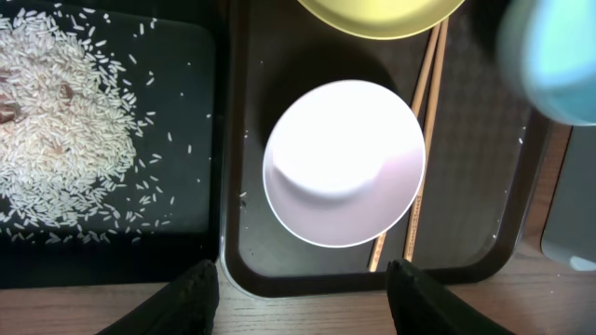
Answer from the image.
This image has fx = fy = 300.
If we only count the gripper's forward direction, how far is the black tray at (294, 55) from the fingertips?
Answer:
It's 0.171 metres.
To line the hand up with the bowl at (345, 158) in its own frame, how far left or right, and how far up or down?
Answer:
It's 0.038 metres right and 0.033 metres down.
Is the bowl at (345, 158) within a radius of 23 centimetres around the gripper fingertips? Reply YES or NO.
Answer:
YES
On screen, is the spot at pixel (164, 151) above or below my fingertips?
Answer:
The spot at pixel (164, 151) appears above the fingertips in the picture.
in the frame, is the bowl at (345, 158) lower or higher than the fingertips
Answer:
In the frame, the bowl at (345, 158) appears higher than the fingertips.
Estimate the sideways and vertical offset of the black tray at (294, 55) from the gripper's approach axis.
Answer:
Shift 0.004 metres left and 0.048 metres up.
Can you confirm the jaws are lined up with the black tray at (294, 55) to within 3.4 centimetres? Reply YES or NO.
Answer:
NO
